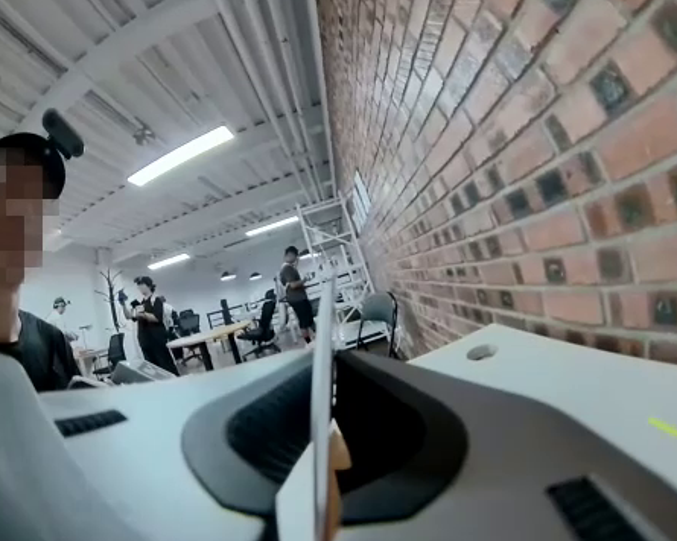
The distance from the camera to the spot at pixel (516,193) is 31 cm.
The distance between the lens and the spot at pixel (283,292) is 331 cm.
The camera sees the spot at pixel (376,207) at a depth of 131 cm.
Of the spot at pixel (536,319) and the spot at pixel (417,245), the more remote from the camera is the spot at pixel (417,245).
